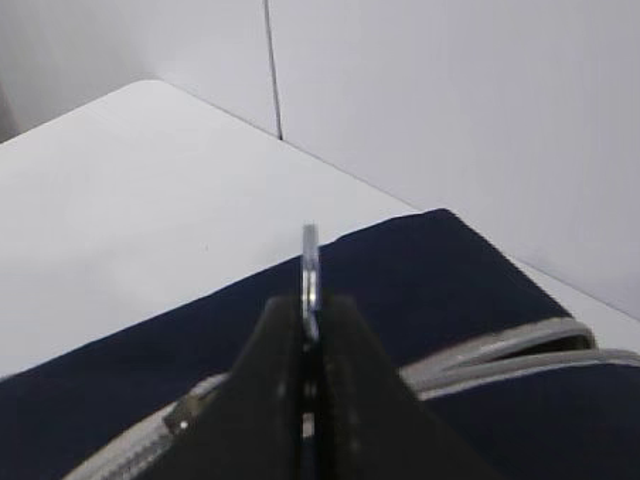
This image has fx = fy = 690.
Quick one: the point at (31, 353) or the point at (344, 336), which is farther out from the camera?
point at (31, 353)
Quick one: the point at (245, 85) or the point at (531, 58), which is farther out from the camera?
point at (245, 85)
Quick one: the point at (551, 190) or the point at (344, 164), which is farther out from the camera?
point at (344, 164)
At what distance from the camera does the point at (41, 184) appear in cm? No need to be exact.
65
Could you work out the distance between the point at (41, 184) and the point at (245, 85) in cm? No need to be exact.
21
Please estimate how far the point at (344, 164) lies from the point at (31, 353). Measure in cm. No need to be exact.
28
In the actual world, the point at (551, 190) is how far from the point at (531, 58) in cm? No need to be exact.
9
